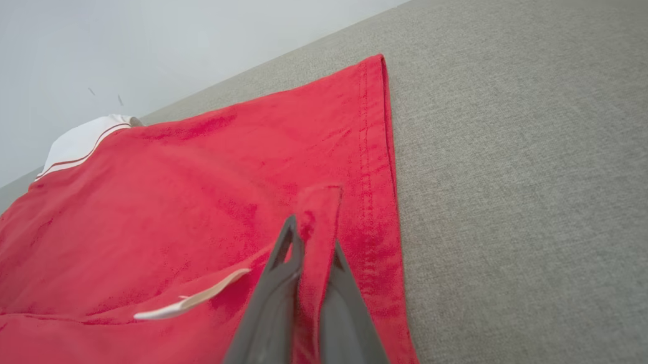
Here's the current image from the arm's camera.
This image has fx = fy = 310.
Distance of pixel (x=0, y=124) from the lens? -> 55.1 cm
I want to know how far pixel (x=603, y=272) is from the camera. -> 11.1 cm
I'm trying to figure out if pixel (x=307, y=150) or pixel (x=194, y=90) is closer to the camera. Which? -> pixel (x=307, y=150)
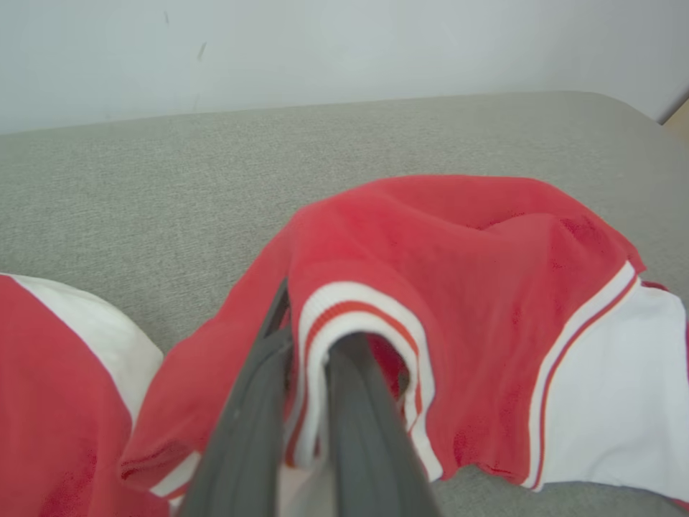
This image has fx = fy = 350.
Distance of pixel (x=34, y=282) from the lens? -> 15.7 cm
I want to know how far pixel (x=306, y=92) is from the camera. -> 47.2 cm
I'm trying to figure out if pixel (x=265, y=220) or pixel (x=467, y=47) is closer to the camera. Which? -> pixel (x=265, y=220)
